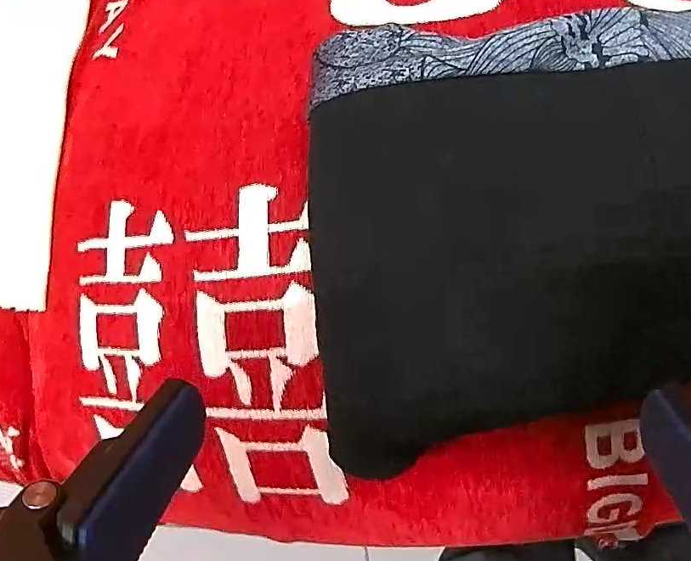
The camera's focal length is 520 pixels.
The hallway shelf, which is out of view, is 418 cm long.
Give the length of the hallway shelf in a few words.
418 cm
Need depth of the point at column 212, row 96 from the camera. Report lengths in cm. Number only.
34.5
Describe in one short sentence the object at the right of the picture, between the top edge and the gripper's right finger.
It is a piece of black fabric with a grey patterned band along its top.
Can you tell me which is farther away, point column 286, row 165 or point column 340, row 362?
point column 286, row 165
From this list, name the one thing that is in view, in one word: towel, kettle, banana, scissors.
Towel
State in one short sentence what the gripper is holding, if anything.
The gripper isn't holding anything.
